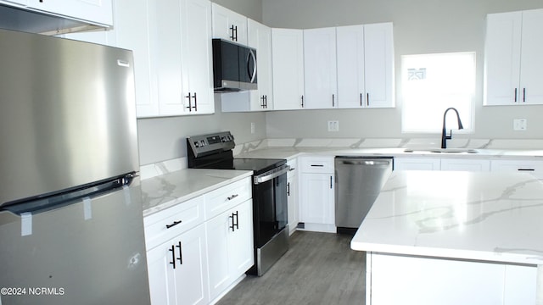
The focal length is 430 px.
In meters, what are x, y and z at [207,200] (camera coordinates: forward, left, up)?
(2.71, 0.40, -0.30)

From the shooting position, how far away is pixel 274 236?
369cm

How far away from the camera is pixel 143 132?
10.2 ft

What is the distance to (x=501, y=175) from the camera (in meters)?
2.80

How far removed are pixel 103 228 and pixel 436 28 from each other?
4165 mm

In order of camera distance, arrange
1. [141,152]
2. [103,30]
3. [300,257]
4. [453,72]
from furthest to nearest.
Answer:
[453,72], [300,257], [141,152], [103,30]

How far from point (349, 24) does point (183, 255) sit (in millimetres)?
3492

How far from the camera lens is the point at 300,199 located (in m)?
4.57

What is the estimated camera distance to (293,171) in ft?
14.3

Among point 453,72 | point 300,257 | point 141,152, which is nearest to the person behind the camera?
point 141,152

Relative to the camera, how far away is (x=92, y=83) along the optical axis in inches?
59.0

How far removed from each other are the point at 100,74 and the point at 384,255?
4.08ft

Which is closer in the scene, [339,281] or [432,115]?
[339,281]

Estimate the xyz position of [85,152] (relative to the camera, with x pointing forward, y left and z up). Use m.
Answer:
(1.46, 0.63, 0.00)

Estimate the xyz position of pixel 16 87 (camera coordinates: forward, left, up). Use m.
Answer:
(1.24, 0.73, 0.19)

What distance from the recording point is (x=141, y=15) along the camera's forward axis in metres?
2.51

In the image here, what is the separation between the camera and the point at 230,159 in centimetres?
402

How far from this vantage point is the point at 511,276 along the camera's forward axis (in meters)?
1.51

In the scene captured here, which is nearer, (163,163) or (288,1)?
(163,163)

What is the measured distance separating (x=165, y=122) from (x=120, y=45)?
1.06 metres

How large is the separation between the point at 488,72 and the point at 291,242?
8.28 ft

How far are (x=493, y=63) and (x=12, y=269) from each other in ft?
13.9
